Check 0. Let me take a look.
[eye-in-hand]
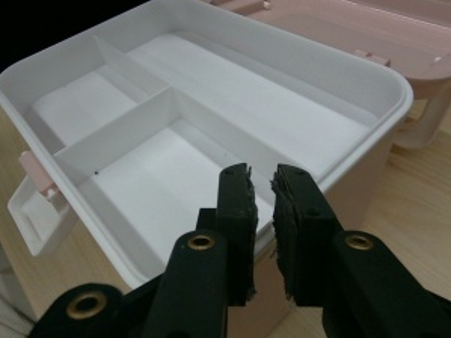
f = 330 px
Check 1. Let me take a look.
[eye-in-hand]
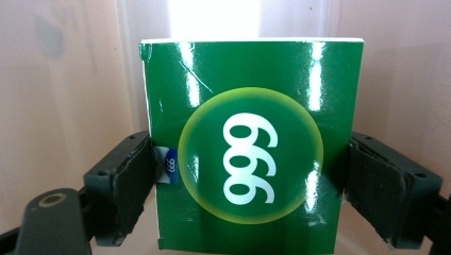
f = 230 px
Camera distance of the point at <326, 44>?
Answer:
7.4 centimeters
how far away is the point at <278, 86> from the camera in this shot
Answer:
7.8 centimeters
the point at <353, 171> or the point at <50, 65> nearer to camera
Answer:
the point at <353, 171>
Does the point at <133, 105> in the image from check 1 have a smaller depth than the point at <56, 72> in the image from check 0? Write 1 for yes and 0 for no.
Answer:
1
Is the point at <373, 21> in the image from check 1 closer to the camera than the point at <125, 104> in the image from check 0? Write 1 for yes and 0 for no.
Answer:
1
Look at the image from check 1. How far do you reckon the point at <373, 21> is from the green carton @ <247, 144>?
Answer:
14.1 centimeters
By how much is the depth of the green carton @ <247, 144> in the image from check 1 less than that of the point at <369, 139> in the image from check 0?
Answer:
5.3 centimeters
